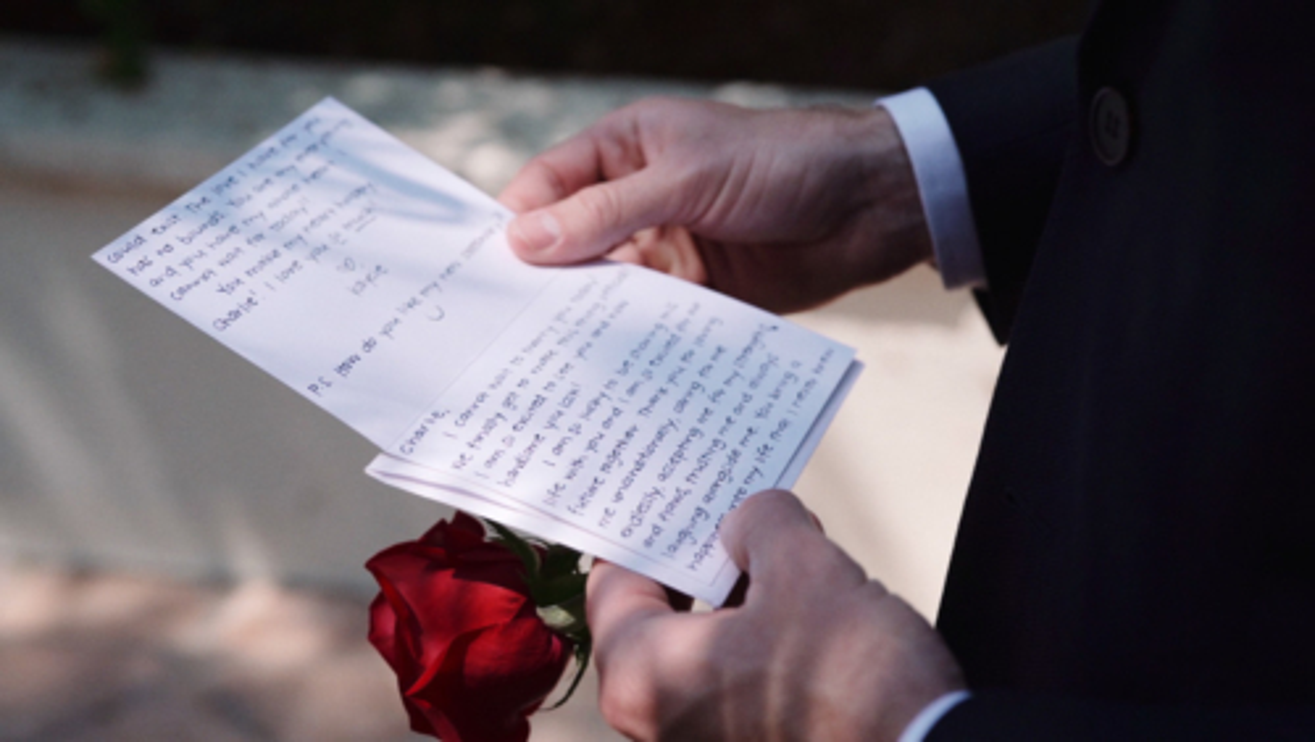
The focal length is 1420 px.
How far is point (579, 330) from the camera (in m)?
0.497
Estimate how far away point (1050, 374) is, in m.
0.425
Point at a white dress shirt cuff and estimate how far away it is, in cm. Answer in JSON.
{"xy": [940, 185], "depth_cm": 56.7}
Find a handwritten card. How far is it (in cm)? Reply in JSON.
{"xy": [490, 348], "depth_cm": 47.9}
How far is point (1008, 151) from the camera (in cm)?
55.8
